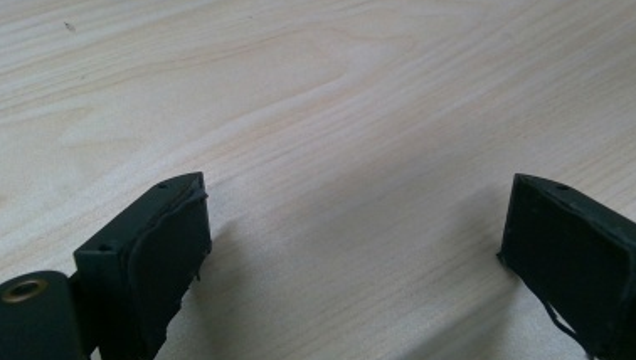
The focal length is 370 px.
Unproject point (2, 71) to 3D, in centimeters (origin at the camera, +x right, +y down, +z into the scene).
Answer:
(-11.8, -4.1, 13.7)

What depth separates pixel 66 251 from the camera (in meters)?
0.108

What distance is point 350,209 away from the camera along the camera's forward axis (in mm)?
115

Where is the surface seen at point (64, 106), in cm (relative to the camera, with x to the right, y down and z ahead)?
(-9.0, -2.6, 13.0)

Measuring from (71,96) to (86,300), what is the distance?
0.099 metres

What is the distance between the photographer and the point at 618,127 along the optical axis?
128mm

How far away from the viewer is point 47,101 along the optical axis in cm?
13.1

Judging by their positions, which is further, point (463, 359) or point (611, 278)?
point (463, 359)

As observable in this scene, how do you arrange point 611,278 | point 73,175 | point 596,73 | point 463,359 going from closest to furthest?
point 611,278 → point 463,359 → point 73,175 → point 596,73

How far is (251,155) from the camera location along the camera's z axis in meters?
0.123

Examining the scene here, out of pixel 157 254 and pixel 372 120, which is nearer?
pixel 157 254

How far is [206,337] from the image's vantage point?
9.9 cm

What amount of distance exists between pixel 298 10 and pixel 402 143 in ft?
0.243

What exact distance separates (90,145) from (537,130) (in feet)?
0.510

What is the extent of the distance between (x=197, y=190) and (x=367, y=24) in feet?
0.336

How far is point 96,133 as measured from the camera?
0.411ft

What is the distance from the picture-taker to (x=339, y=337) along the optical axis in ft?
0.326

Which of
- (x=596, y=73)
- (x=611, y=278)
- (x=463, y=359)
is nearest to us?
(x=611, y=278)

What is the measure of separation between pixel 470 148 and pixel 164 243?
0.330ft

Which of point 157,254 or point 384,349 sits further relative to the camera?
point 384,349

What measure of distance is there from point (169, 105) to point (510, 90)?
12.6 cm

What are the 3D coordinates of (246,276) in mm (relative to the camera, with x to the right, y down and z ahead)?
(-21, 28, 106)

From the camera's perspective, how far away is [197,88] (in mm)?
134
